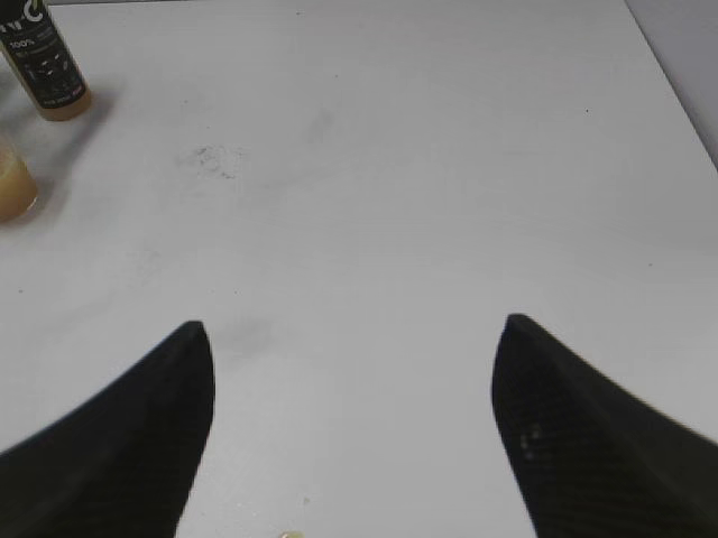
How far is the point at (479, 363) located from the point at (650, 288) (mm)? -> About 138 mm, straight-line.
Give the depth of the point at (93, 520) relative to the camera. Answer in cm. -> Close to 6.5 cm.
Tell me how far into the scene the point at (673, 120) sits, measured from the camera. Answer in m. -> The camera is 0.495 m from the point at (673, 120).
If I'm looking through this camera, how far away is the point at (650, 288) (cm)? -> I'd estimate 38.8 cm.
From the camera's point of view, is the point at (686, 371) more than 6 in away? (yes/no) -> yes
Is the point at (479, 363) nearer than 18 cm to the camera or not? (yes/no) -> no
